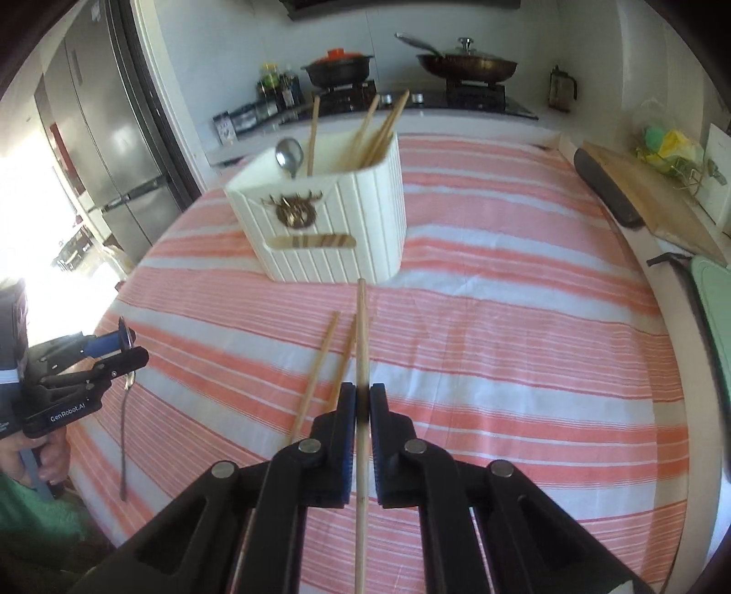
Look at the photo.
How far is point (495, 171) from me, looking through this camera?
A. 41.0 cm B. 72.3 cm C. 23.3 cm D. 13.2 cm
A.
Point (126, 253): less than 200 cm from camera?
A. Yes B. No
A.
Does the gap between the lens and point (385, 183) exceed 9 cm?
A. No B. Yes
B.
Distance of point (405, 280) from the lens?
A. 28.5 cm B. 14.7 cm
A.
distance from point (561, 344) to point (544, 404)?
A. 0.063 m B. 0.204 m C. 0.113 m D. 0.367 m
A.
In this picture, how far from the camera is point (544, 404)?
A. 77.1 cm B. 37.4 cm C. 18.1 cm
C.
